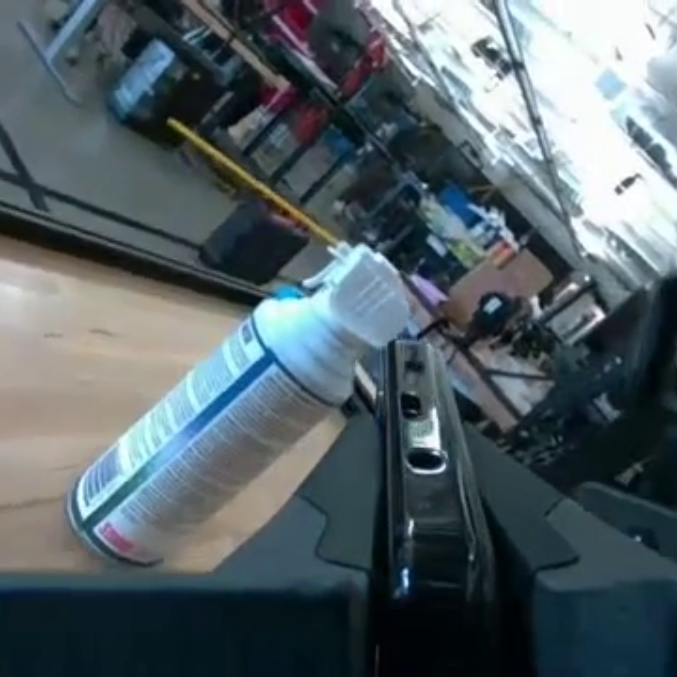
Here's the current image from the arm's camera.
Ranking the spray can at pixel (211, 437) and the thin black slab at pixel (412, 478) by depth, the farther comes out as the spray can.
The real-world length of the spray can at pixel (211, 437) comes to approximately 220 millimetres.
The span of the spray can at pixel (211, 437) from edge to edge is 61 millimetres.
